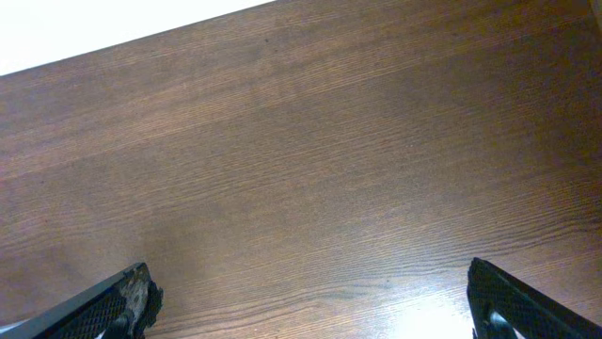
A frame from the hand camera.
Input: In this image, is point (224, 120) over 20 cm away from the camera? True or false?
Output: true
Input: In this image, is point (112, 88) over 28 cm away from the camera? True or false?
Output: true
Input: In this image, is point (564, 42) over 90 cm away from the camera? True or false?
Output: false
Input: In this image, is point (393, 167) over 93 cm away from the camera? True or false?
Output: false
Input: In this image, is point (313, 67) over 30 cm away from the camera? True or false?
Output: true
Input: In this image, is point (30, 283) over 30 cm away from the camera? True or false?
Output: true
